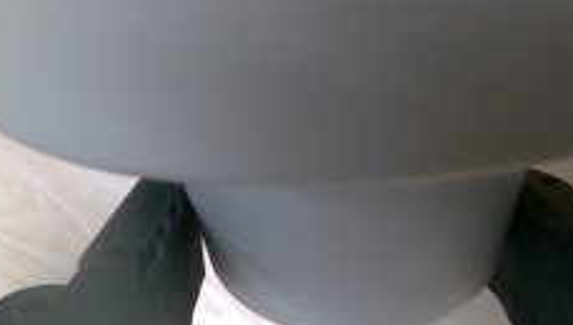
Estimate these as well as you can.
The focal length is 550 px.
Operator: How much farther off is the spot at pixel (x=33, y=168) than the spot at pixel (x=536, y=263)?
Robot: 315 mm.
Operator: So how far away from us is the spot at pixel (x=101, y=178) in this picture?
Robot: 374 mm.
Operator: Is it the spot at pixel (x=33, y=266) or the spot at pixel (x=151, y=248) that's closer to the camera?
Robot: The spot at pixel (x=151, y=248).
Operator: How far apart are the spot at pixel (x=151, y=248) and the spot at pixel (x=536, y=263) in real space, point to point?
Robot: 57 mm.
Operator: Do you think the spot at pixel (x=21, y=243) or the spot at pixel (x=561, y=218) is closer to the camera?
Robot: The spot at pixel (x=561, y=218).
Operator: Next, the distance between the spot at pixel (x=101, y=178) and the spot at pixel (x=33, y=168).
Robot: 61 mm.
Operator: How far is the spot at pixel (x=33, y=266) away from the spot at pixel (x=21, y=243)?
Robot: 27 mm.
